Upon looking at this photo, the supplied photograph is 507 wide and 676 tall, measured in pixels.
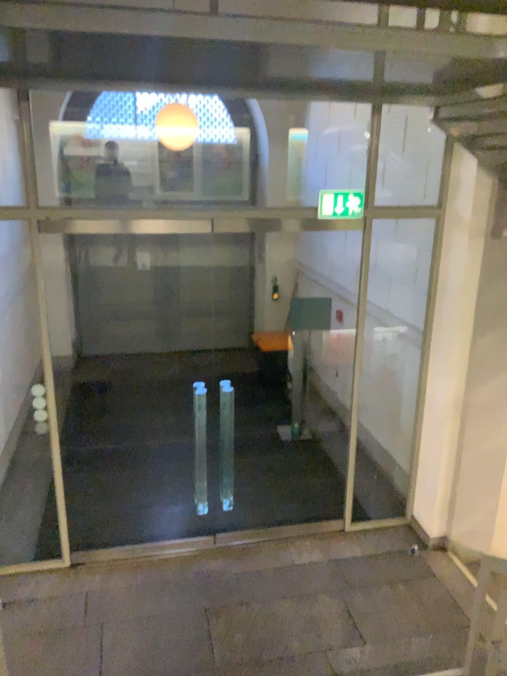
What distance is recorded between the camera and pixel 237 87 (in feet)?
10.1

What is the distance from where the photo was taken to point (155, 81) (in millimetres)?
2957

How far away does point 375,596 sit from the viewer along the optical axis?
14.8 feet

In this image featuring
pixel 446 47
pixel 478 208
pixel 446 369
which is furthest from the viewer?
pixel 446 369

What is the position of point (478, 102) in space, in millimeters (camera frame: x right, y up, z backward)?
(1333, 1345, -3344)

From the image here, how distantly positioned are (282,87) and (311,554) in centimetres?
382

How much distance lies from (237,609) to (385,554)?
1.43 metres

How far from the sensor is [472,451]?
4801mm

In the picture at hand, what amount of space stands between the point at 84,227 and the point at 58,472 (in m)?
1.99

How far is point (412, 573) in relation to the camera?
15.6 ft

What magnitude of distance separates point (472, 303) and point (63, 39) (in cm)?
346

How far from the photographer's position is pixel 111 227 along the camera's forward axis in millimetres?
4230

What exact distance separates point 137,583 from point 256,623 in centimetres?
104

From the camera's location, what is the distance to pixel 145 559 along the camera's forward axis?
4.87 m

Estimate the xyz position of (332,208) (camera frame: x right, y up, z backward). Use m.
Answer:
(0.64, 0.97, -4.48)

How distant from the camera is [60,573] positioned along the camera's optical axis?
4.70 meters

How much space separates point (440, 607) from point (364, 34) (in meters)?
4.09

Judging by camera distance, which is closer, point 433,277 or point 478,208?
point 478,208

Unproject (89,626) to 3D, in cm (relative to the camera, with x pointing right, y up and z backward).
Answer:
(-120, -219, -419)

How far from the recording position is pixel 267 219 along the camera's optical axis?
14.9 feet

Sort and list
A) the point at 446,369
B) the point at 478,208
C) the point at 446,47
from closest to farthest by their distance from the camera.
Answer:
the point at 446,47, the point at 478,208, the point at 446,369

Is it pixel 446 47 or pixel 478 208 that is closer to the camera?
pixel 446 47
